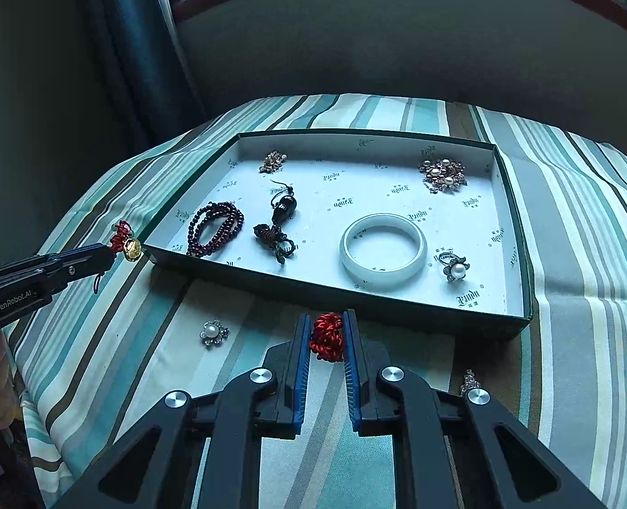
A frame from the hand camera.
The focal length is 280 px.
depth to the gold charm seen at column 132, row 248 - 7.1 inches
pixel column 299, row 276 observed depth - 8.6 inches
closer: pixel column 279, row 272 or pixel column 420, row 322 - Pixel column 420, row 322
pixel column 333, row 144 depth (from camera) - 12.6 inches
